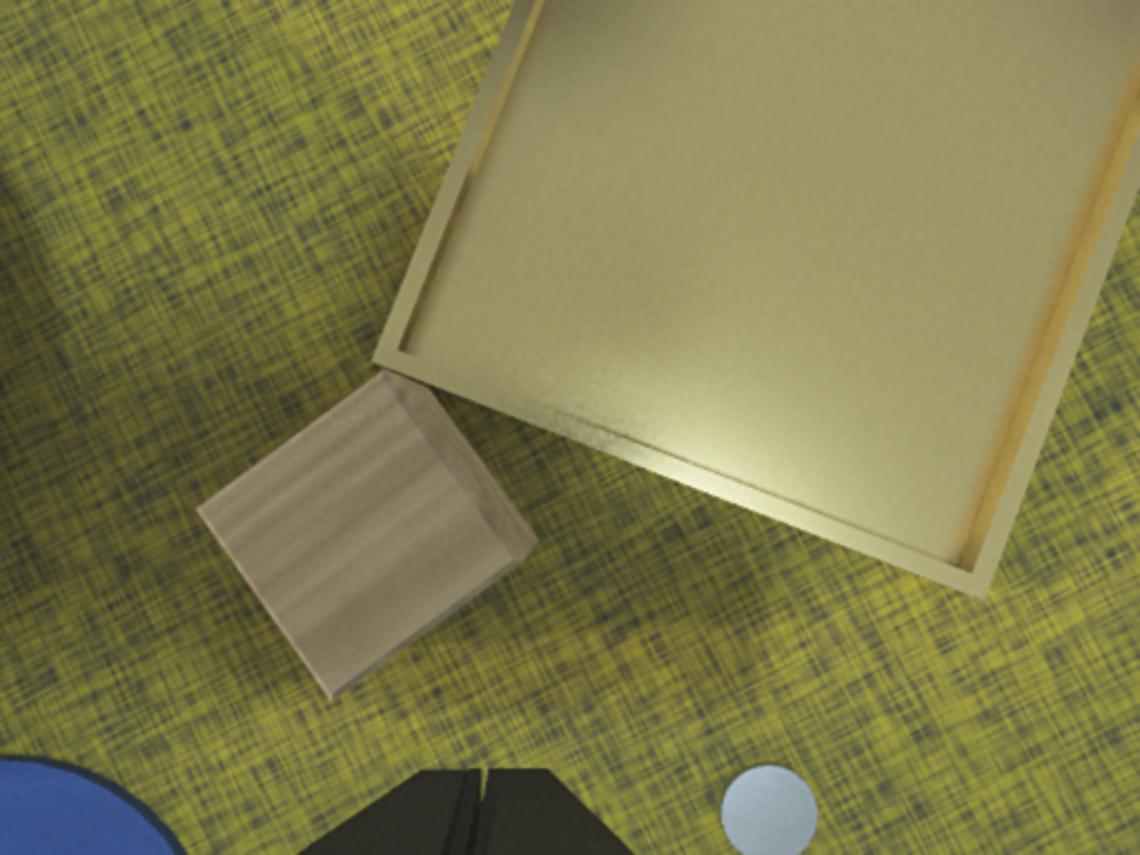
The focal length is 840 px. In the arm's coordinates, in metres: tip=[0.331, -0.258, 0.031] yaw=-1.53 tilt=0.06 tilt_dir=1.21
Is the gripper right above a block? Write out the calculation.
Block: pixel (368, 528)
Where the gripper would land: (517, 714)
Gap right in the picture ≈ -0.024 m
Gap up in the picture ≈ 0.048 m
Picture right, in the arm's axes = (cos(yaw), sin(yaw)) = (cos(-1.53), sin(-1.53)) = (0.041, -0.999)
Picture up, in the arm's axes = (-sin(yaw), cos(yaw)) = (0.999, 0.041)
Move = gap right * picture right + gap up * picture up = -0.024 * (0.041, -0.999) + 0.048 * (0.999, 0.041) = (0.047, 0.026) m
Target = tip + move = (0.331, -0.258) + (0.047, 0.026) = (0.378, -0.232) m
Length of the move = sqrt(0.047^2 + 0.026^2) = 0.054 m
Lined up (within 0.02 m)? 0.054 >= 0.02, so no
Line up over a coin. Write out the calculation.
Coin: pixel (769, 811)
Where the gripper would land: (517, 714)
Gap right in the picture ≈ 0.058 m
Gap up in the picture ≈ -0.020 m
Picture right, in the arm's axes = (cos(yaw), sin(yaw)) = (cos(-1.53), sin(-1.53)) = (0.041, -0.999)
Picture up, in the arm's axes = (-sin(yaw), cos(yaw)) = (0.999, 0.041)
Move = gap right * picture right + gap up * picture up = 0.058 * (0.041, -0.999) + (-0.020) * (0.999, 0.041) = (-0.018, -0.059) m
Target = tip + move = (0.331, -0.258) + (-0.018, -0.059) = (0.313, -0.317) m
Length of the move = sqrt((-0.018)^2 + (-0.059)^2) = 0.062 m
Lined up before moving (within 0.02 m)? 0.062 >= 0.02, so no
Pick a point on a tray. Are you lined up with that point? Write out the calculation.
Tray: pixel (789, 250)
Where the gripper would land: (517, 714)
Gap right in the picture ≈ 0.064 m
Gap up in the picture ≈ 0.110 m
Picture right, in the arm's axes = (cos(yaw), sin(yaw)) = (cos(-1.53), sin(-1.53)) = (0.041, -0.999)
Picture up, in the arm's axes = (-sin(yaw), cos(yaw)) = (0.999, 0.041)
Move = gap right * picture right + gap up * picture up = 0.064 * (0.041, -0.999) + 0.110 * (0.999, 0.041) = (0.113, -0.059) m
Target = tip + move = (0.331, -0.258) + (0.113, -0.059) = (0.444, -0.317) m
Length of the move = sqrt(0.113^2 + (-0.059)^2) = 0.127 m
Lined up (within 0.02 m)? 0.127 >= 0.02, so no
